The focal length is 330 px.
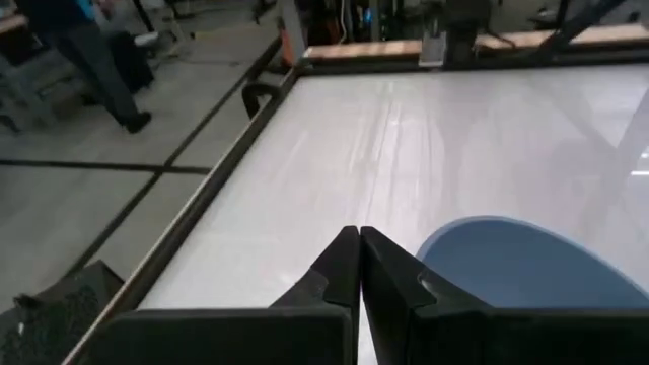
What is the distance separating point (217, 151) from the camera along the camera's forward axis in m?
2.165

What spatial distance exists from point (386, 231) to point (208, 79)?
3156mm

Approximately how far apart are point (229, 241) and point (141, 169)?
2031mm

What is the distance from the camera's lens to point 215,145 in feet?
7.296

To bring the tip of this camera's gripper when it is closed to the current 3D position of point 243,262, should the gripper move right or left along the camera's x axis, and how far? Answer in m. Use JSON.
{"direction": "left", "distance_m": 0.118}

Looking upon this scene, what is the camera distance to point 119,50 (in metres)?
3.010

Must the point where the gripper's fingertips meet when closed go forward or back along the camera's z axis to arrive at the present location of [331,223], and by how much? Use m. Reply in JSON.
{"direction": "forward", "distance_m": 0.335}

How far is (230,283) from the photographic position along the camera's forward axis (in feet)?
1.322

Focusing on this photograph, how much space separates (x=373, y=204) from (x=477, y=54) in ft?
1.509

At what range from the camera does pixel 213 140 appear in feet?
7.496

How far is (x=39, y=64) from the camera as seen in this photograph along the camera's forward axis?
2.652m

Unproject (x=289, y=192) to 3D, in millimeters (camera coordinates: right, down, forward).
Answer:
(-59, 10, 506)

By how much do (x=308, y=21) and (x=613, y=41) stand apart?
221.4 cm

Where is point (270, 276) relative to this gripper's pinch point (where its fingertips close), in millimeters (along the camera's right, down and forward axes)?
(-80, 92, 290)

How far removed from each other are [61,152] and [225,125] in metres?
1.349

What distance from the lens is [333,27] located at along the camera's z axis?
2.593 m

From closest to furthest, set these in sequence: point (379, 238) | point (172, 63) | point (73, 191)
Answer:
1. point (379, 238)
2. point (73, 191)
3. point (172, 63)

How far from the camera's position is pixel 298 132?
2.036 feet

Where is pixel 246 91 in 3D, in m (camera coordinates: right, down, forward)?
(-0.179, -0.208, 0.727)

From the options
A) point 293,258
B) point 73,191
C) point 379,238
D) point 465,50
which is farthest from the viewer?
point 73,191

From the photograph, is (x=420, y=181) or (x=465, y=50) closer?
(x=420, y=181)

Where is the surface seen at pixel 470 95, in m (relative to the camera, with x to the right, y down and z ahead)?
(0.264, -0.166, 0.606)

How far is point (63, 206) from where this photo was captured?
1975 mm

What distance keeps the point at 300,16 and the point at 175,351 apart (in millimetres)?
2454

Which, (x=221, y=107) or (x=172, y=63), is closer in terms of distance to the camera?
(x=221, y=107)

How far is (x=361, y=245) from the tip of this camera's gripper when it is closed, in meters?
0.018

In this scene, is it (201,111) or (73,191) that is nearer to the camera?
(73,191)
